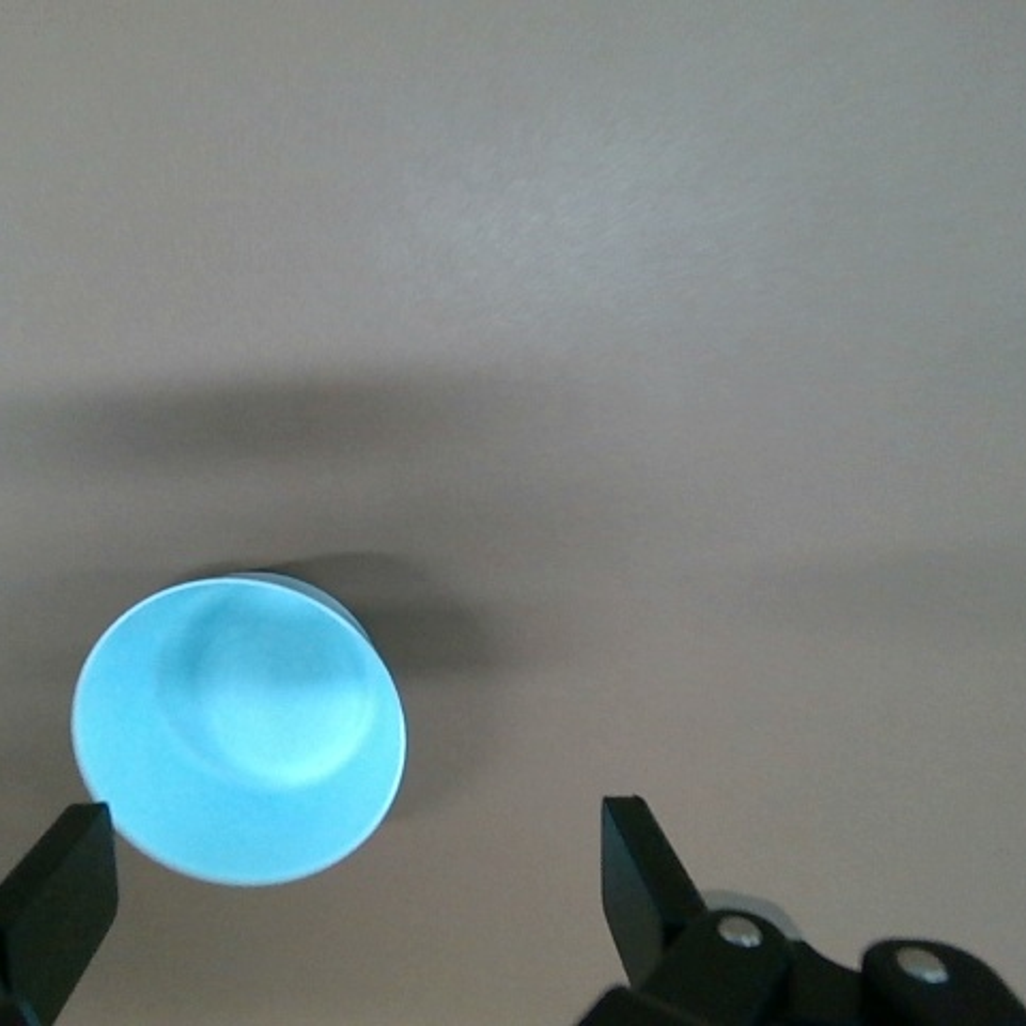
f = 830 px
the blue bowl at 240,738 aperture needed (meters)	0.12
